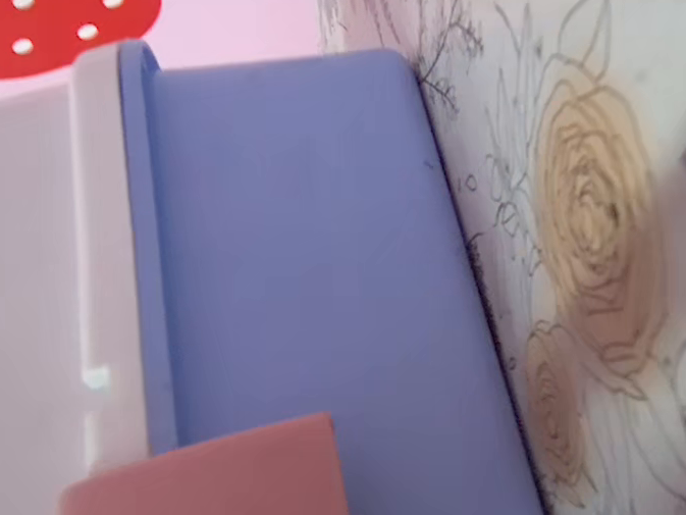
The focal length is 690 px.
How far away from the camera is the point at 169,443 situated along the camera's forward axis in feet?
0.397

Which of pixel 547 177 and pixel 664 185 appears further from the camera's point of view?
pixel 547 177

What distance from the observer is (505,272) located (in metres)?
0.134

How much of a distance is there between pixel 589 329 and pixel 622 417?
13 millimetres

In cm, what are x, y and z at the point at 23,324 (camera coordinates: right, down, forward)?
(-6.0, 1.3, 14.4)

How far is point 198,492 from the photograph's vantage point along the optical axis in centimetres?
10.4

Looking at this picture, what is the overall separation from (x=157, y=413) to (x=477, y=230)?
2.88 inches

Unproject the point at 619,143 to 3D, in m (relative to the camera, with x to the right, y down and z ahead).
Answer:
(0.032, -0.012, 0.076)

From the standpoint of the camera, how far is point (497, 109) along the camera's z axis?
119mm

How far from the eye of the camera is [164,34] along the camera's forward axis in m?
0.566

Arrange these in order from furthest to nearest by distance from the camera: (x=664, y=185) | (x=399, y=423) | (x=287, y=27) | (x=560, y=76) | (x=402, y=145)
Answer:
(x=287, y=27)
(x=402, y=145)
(x=399, y=423)
(x=560, y=76)
(x=664, y=185)

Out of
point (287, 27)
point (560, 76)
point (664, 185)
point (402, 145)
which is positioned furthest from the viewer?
point (287, 27)

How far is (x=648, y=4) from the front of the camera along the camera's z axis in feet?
0.215

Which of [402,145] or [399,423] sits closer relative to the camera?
[399,423]

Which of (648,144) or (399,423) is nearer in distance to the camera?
(648,144)

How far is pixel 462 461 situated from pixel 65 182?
0.101 meters

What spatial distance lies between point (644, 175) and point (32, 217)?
0.129 meters

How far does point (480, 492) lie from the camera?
4.64 inches

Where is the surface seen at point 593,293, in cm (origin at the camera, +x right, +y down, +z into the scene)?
(3.5, 0.5, 9.0)

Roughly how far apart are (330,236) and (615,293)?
2.90 inches

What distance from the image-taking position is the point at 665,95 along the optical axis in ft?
0.212

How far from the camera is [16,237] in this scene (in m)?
0.155

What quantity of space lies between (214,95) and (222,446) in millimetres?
92
